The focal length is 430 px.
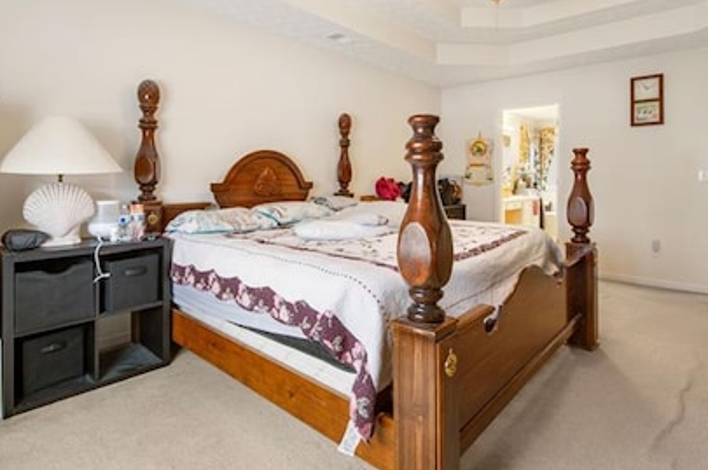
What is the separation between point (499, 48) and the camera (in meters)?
4.42

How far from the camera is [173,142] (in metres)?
3.03

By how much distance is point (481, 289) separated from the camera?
1.91m

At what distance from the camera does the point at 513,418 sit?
2.08 metres

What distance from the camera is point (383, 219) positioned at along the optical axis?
2.84 m

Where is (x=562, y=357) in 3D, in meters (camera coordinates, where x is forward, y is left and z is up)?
(2.75, -1.26, -0.72)

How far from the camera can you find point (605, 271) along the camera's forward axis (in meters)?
4.75

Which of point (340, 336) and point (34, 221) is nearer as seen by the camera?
point (340, 336)

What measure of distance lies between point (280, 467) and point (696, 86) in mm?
4785

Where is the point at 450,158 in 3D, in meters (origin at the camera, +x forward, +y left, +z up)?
(5.65, -1.27, 1.06)

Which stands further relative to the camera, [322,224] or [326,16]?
[326,16]

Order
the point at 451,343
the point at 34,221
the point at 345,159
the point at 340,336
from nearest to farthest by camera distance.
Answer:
the point at 451,343
the point at 340,336
the point at 34,221
the point at 345,159

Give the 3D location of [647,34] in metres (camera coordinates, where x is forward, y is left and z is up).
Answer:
(3.69, -2.60, 1.80)

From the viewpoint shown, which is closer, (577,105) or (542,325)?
(542,325)

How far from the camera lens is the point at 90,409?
2108mm

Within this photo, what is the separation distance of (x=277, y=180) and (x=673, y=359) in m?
3.00

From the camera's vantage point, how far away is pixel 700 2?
11.0ft

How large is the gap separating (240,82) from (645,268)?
14.2 feet

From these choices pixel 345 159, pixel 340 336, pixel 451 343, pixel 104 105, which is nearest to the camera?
pixel 451 343

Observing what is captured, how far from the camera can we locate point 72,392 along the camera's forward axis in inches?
86.7

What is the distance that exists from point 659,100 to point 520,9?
5.58 ft

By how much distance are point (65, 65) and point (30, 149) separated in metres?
0.75

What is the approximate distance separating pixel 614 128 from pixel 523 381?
3.53 meters
